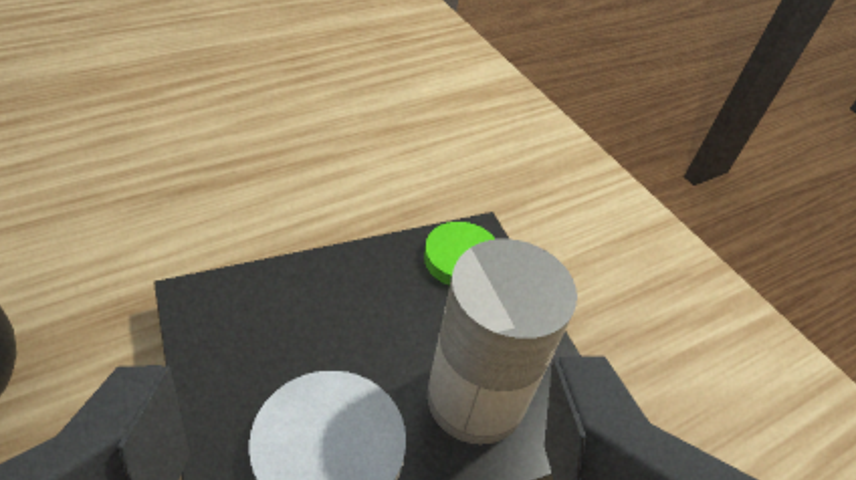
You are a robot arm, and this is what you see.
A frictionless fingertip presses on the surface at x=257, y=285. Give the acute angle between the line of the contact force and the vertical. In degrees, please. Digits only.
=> 0
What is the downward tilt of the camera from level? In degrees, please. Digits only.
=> 47
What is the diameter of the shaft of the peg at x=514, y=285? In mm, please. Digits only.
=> 37
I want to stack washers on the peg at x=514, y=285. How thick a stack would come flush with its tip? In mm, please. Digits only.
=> 67
